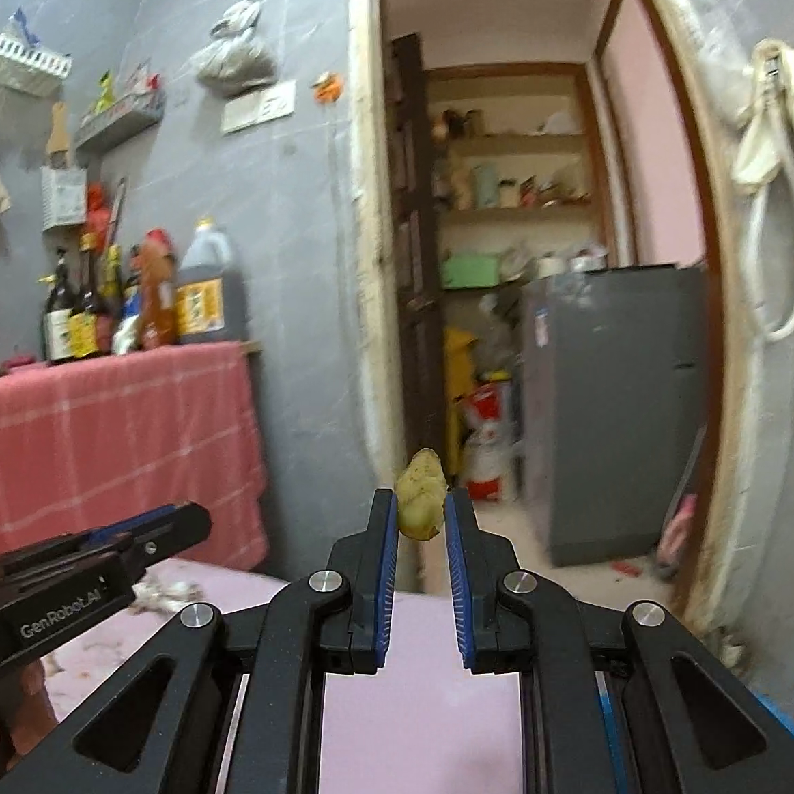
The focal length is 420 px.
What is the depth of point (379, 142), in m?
0.704
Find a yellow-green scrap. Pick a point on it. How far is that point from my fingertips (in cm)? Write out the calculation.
Where the fingertips would meet: pixel (418, 507), depth ≈ 12.9 cm
Yellow-green scrap: pixel (421, 497), depth ≈ 12.3 cm
Ahead = object depth - fingertip depth = 12.3 - 12.9 = -0.6 cm
Right of the fingertips ≈ 0.1 cm
Down from the fingertips ≈ -0.5 cm
Distance = sqrt(ahead^2 + right^2 + down^2) = sqrt((-0.6)^2 + 0.1^2 + (-0.5)^2) = 0.8 cm
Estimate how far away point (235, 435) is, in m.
0.675
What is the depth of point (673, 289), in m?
0.958
